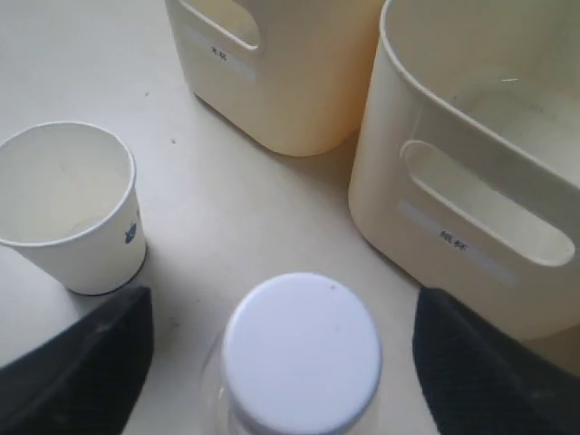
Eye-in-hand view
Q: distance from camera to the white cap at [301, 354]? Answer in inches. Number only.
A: 4.1
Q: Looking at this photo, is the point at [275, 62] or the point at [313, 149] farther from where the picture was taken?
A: point at [313, 149]
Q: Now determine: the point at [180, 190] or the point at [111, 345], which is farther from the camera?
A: point at [180, 190]
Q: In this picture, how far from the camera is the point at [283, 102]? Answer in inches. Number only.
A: 11.2
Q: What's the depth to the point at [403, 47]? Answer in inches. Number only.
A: 9.8
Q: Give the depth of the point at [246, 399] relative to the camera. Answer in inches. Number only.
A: 3.9
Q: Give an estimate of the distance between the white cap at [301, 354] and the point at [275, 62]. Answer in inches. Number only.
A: 7.6
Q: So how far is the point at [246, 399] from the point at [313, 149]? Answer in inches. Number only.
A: 9.6
